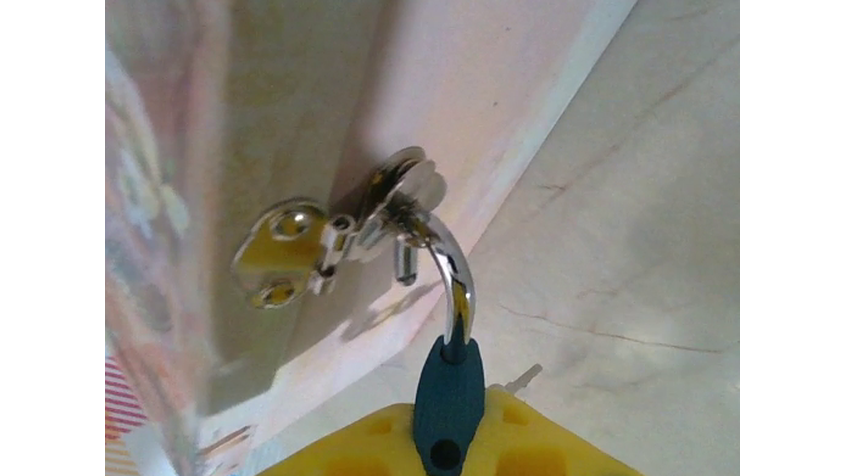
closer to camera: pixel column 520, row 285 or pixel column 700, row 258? pixel column 700, row 258
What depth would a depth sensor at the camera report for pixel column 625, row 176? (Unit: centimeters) 10.7
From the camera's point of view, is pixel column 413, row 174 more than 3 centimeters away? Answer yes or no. yes
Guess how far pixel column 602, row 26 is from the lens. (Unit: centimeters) 9.2
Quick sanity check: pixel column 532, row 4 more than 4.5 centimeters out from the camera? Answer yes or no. yes
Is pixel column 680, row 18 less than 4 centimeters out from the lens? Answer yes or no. no
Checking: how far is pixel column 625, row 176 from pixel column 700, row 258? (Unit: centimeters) 2.4
